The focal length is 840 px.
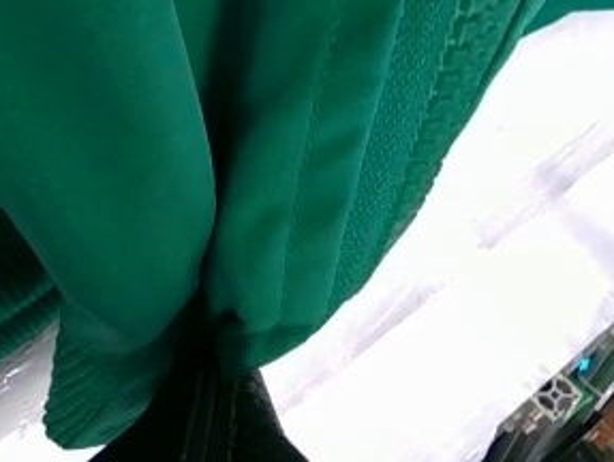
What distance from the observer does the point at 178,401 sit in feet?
0.379

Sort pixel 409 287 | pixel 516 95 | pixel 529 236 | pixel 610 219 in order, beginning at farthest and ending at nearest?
pixel 610 219 > pixel 529 236 > pixel 409 287 > pixel 516 95

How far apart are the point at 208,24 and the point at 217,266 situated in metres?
0.035

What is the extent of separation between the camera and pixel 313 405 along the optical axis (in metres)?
0.313

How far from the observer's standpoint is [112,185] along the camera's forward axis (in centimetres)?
9.7

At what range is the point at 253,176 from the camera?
0.117 m

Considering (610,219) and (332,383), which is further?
(610,219)

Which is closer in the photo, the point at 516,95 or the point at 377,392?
the point at 516,95

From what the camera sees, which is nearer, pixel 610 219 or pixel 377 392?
pixel 377 392

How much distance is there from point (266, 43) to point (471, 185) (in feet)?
0.562

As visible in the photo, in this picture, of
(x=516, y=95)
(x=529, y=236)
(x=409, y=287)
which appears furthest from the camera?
(x=529, y=236)

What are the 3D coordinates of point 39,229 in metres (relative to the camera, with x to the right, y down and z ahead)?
(-0.032, 0.000, 0.098)

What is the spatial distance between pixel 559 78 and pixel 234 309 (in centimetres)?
16.8

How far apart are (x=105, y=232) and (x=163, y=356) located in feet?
0.113

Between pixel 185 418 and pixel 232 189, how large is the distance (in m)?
0.032

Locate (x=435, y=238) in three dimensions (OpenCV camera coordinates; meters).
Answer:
(0.042, 0.003, 0.281)

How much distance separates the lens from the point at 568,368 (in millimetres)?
738

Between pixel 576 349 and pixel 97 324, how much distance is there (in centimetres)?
62.3

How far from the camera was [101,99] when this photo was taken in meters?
0.089

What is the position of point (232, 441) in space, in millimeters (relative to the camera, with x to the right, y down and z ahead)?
(-9, 26, 100)

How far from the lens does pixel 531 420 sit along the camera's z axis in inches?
27.49

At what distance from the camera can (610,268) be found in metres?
0.547

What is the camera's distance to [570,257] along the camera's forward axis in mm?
449
